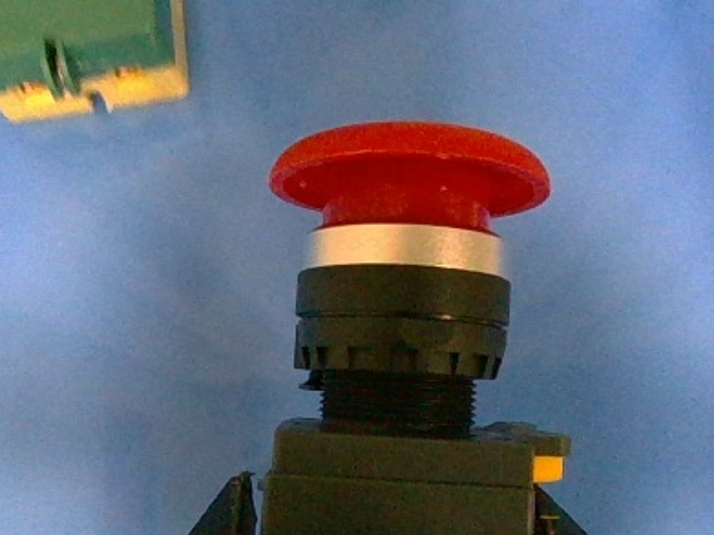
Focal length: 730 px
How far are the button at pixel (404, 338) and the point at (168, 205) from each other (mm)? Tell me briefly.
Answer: Looks like 93mm.
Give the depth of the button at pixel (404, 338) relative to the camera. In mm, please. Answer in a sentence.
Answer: It's 83mm away.
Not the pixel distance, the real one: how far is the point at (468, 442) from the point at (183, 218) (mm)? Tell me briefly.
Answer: 99mm
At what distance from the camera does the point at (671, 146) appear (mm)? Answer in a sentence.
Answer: I'd estimate 163mm.
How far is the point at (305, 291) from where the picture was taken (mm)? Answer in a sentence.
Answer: It's about 91mm away.
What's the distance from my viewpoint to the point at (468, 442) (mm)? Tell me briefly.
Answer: 81mm, roughly.
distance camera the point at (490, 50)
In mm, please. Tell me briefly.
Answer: Around 170mm.
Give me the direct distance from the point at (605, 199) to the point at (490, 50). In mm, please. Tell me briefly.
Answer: Around 42mm, point to point.
